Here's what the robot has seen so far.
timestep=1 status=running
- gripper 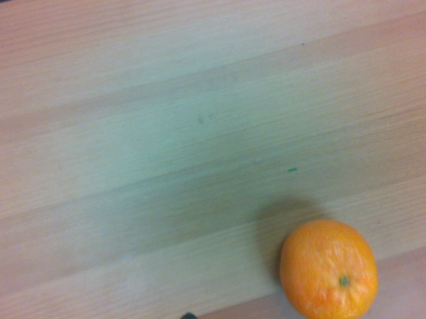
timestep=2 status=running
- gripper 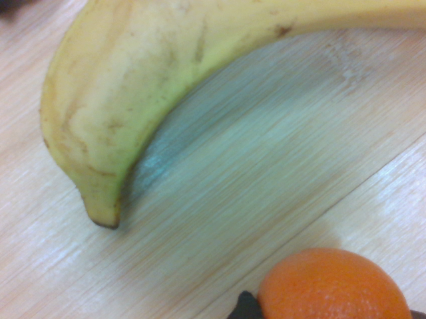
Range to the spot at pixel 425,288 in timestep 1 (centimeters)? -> 27 cm
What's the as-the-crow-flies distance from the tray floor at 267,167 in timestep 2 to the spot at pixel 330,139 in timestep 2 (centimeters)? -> 3 cm
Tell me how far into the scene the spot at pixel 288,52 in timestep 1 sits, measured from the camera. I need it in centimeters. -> 28 cm
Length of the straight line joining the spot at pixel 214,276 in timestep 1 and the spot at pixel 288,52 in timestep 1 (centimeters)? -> 16 cm
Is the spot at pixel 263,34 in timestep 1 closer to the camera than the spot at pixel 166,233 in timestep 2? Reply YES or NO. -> NO
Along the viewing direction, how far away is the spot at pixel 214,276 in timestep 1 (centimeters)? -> 26 cm
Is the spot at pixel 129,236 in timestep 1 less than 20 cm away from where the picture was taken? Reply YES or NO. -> NO
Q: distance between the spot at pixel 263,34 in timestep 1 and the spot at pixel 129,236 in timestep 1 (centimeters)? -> 16 cm
